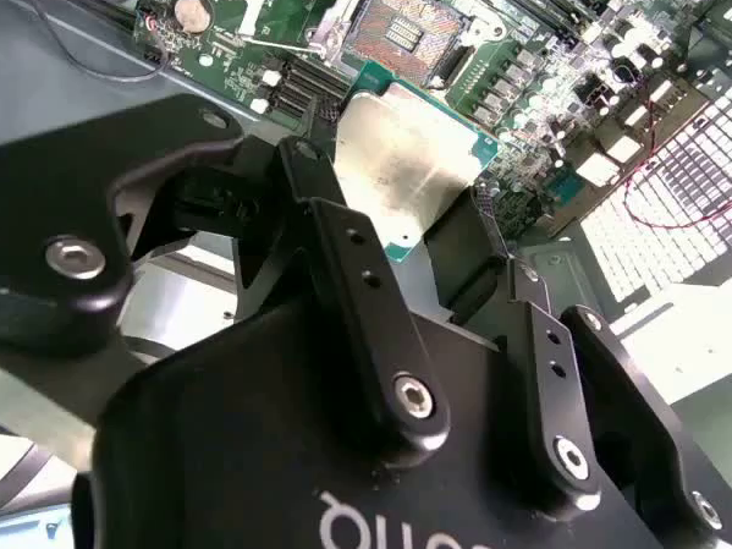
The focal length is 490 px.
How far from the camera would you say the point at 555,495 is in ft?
0.240

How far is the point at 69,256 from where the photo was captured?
0.063 metres

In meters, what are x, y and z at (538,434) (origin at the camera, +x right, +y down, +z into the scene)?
(0.028, 0.026, 0.079)

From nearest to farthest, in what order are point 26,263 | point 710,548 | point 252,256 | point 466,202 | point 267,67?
point 26,263, point 710,548, point 252,256, point 466,202, point 267,67

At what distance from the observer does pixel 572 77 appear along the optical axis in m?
0.302

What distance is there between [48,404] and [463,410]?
0.063m

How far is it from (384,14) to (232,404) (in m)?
0.270

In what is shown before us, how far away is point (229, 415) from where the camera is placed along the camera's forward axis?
2.44 inches

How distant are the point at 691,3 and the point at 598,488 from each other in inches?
12.03

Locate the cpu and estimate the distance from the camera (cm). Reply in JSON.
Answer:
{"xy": [416, 153], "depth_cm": 15.0}

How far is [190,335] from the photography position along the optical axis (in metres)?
0.399

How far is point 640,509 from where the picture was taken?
0.097 meters

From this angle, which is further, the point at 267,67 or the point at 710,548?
the point at 267,67

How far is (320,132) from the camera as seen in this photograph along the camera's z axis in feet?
0.429

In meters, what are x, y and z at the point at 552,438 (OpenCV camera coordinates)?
(0.030, 0.027, 0.079)

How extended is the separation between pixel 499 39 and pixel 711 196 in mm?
145

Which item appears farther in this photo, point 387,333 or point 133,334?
point 133,334

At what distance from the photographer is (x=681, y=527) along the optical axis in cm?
8.9
